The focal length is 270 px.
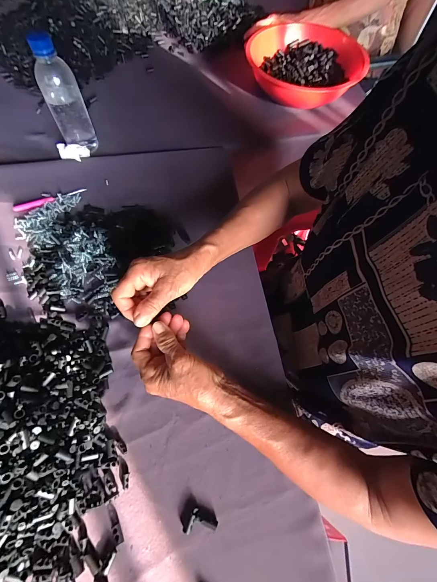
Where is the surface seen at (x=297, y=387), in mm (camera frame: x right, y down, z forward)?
(119, 146, 406)

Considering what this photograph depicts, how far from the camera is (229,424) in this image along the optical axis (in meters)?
0.280

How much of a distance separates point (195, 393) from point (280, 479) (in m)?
0.155

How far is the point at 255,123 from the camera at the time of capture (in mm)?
588

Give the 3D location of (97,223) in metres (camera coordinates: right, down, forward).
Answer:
(-0.195, -0.109, 0.434)

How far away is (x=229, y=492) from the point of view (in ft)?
1.014

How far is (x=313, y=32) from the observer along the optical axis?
1.980 feet

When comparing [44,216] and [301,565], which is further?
[44,216]

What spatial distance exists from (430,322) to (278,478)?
0.799 ft

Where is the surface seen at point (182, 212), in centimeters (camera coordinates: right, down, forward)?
(-6.3, -13.8, 47.4)

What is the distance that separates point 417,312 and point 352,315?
0.072 meters

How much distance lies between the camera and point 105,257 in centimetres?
41.6

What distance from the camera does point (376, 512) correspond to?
252 millimetres

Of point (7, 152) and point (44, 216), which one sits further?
point (7, 152)

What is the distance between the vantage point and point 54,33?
0.608 m

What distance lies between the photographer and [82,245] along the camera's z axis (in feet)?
1.408

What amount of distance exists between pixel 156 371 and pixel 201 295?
14.7 cm

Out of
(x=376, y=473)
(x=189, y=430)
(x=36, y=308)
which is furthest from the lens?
(x=36, y=308)

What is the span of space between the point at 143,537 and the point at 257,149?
25.68 inches

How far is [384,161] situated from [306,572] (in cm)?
42.0

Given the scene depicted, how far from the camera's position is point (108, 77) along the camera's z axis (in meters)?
0.631

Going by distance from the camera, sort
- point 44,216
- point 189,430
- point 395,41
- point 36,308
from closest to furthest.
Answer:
point 189,430 → point 36,308 → point 44,216 → point 395,41

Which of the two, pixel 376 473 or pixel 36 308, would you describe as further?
pixel 36 308
